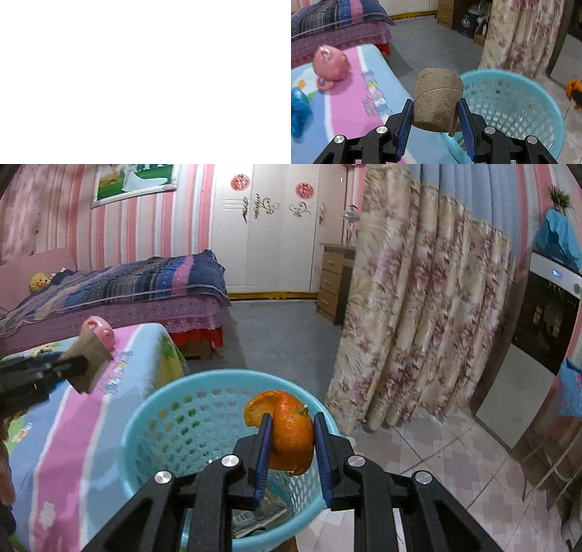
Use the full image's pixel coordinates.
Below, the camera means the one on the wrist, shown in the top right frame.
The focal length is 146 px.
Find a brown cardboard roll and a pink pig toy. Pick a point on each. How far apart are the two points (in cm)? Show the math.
Brown cardboard roll: at (436, 103), depth ≈ 10.9 cm
Pink pig toy: at (330, 63), depth ≈ 25.1 cm
Gap across the image ≈ 22.4 cm
Depth gap = 25.1 − 10.9 = 14.2 cm
Total distance = √(gap across the image² + depth gap²) = √(22.4² + 14.2²) = 26.5 cm
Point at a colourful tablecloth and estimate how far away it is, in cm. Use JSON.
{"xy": [346, 118], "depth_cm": 20.9}
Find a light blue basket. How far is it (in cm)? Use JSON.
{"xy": [539, 103], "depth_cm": 26.4}
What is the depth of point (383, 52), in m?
1.113
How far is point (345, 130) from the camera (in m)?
0.189
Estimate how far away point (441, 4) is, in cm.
205.6
